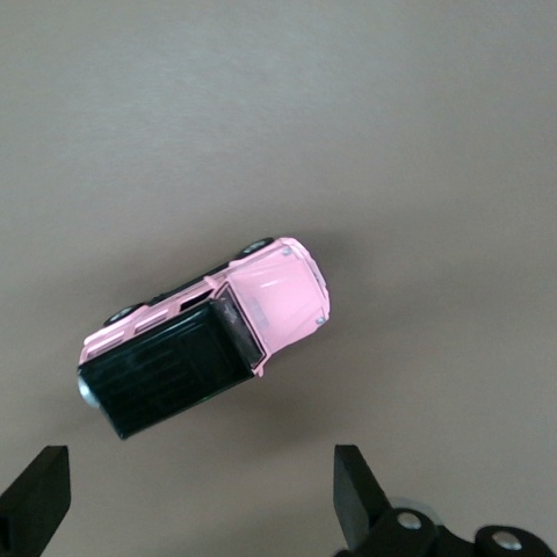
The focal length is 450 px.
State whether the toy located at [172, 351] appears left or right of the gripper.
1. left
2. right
1

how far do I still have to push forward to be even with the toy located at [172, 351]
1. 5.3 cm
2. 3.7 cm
2

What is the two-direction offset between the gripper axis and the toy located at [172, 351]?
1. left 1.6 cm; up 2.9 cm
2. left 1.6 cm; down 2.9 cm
1

